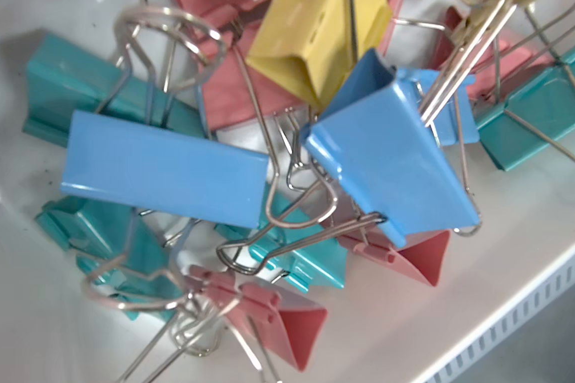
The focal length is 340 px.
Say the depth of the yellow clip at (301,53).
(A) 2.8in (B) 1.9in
(A)
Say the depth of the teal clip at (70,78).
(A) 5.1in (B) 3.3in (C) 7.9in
(B)
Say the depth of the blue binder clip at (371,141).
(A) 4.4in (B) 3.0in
(B)
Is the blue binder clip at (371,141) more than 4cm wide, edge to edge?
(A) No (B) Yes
(A)
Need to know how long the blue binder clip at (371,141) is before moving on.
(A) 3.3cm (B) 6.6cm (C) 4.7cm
(C)
